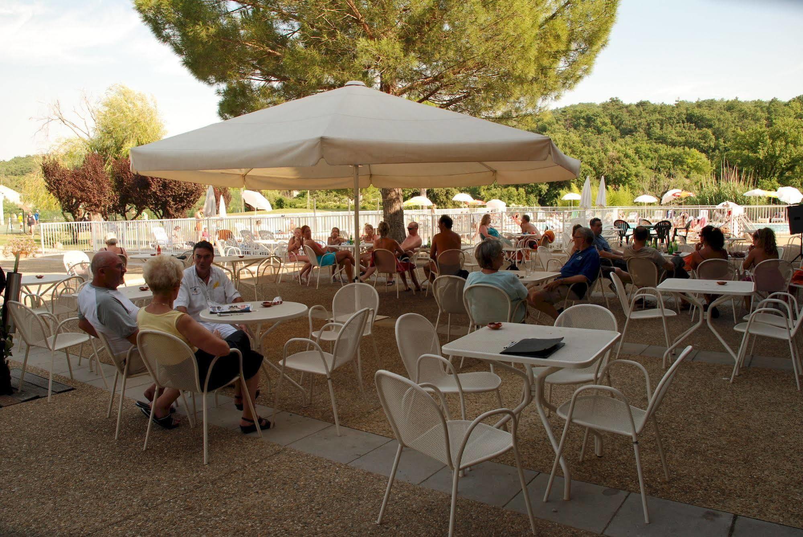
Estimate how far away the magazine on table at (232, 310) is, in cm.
397.9
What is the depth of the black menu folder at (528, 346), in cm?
271.7
